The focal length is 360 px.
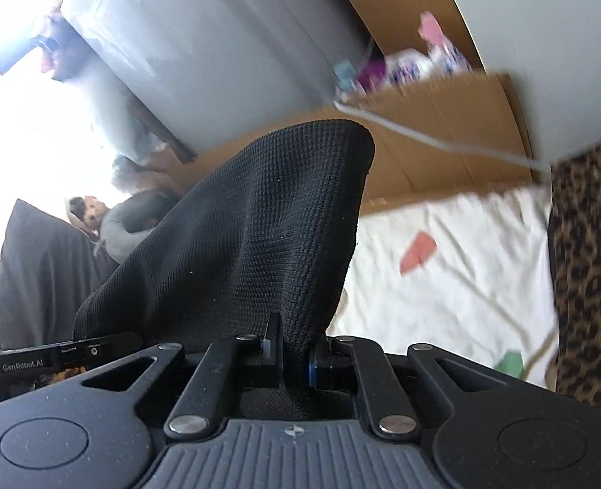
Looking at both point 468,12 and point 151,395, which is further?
point 468,12

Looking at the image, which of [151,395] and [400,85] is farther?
[400,85]

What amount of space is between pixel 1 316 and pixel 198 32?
0.87 m

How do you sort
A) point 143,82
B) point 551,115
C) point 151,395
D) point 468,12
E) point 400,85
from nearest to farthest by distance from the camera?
point 151,395, point 468,12, point 551,115, point 400,85, point 143,82

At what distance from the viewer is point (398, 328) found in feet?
1.58

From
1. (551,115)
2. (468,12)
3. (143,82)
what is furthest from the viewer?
(143,82)

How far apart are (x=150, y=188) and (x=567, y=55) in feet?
3.38

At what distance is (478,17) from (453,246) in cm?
32.2

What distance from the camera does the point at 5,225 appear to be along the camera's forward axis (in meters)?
0.77

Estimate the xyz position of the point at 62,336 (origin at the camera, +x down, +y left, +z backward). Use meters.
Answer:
(0.247, 0.629, -0.778)

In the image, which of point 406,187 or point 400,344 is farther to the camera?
point 406,187

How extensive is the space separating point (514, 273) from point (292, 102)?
487 mm

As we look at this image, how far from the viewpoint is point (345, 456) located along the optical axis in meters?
0.05

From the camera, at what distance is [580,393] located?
0.850 ft

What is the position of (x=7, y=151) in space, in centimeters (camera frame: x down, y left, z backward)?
(-26.6, 85.4, -75.7)

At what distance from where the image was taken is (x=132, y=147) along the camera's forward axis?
2.696 ft

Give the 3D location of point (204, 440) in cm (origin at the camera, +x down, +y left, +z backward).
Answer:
(3.4, 1.6, -5.4)

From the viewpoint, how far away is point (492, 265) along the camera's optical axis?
43.8cm

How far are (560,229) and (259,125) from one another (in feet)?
1.94

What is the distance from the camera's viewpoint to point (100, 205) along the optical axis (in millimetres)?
937

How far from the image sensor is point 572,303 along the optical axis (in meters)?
0.29

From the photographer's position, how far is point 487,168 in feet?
1.62

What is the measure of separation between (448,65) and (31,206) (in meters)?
1.05
